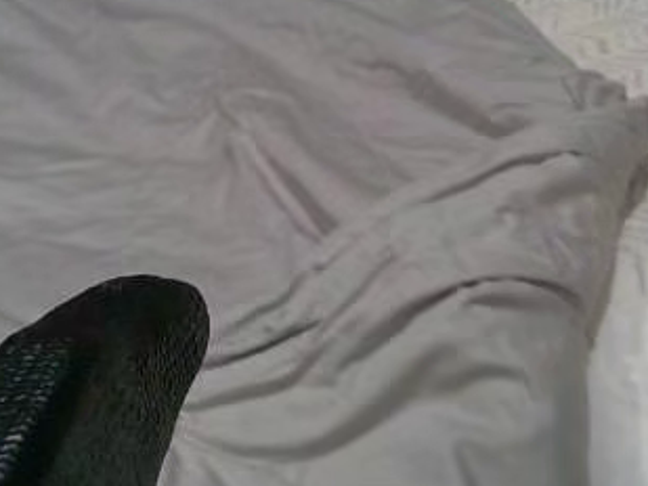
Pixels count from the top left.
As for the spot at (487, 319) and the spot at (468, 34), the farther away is the spot at (468, 34).
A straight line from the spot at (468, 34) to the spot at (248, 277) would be 0.352 meters long.
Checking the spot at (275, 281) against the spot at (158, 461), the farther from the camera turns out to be the spot at (275, 281).
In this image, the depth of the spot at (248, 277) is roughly 0.521 meters.
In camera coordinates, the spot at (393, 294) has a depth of 0.409 meters.
